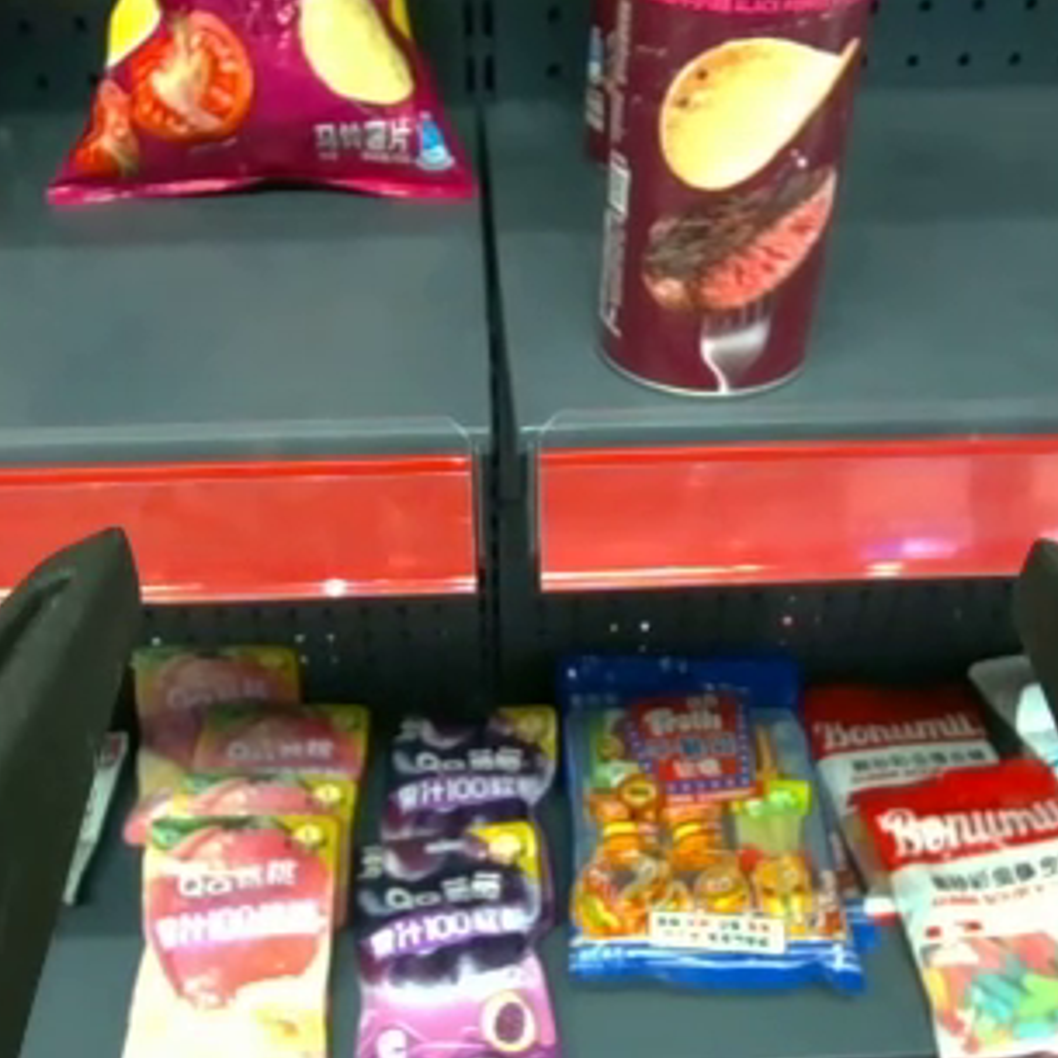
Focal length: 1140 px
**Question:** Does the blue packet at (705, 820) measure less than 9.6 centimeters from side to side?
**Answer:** Nope

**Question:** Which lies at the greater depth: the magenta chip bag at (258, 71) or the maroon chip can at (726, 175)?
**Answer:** The magenta chip bag

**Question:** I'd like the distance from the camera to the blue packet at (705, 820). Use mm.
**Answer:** Approx. 677 millimeters

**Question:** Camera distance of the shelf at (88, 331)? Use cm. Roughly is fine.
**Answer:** Approx. 38 centimeters

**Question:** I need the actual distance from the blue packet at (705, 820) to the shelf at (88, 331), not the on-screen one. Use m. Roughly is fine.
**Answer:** Approx. 0.45 meters

